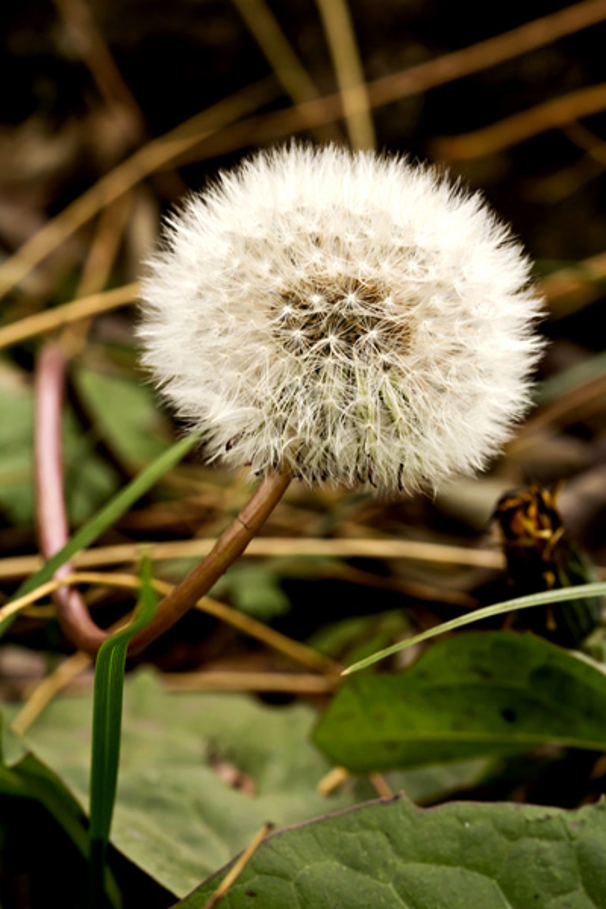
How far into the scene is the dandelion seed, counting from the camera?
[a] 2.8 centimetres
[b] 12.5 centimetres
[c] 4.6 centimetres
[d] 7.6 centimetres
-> b
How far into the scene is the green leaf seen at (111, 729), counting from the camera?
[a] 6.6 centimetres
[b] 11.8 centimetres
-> b
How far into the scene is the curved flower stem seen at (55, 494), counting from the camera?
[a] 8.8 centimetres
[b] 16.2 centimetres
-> b
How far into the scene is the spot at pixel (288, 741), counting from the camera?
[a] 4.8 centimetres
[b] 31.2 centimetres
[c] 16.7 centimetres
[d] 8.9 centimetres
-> c
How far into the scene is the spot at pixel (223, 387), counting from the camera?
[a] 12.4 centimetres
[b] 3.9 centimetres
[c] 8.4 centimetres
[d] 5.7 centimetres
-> a
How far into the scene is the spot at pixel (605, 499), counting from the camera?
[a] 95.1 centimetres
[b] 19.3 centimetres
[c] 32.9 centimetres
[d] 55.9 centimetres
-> b
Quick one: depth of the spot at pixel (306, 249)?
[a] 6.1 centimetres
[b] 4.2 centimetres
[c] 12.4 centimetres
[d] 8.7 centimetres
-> c
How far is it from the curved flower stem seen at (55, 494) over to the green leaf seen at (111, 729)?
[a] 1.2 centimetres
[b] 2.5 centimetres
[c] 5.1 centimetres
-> c
